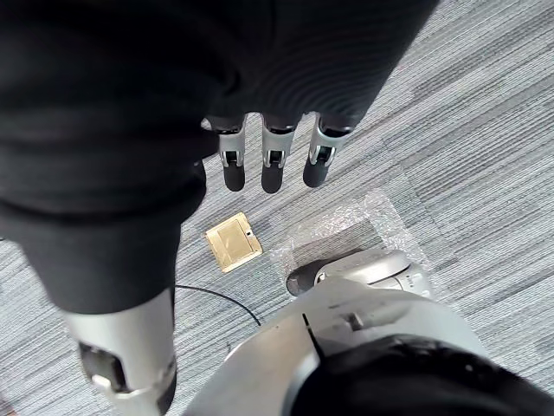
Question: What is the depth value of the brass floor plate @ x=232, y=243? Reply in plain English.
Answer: That's 63.1 centimetres.

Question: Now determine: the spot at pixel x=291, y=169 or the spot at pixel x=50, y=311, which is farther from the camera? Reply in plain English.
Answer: It would be the spot at pixel x=50, y=311.

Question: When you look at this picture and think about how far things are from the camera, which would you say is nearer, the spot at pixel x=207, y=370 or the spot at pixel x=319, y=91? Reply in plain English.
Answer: The spot at pixel x=319, y=91 is the nearer one.

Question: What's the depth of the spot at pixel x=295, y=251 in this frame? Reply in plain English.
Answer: Roughly 60.5 centimetres.

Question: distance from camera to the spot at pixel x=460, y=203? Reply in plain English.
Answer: Its depth is about 56.0 centimetres.

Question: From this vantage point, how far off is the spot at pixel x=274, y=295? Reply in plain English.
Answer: I'd say 61.0 centimetres.

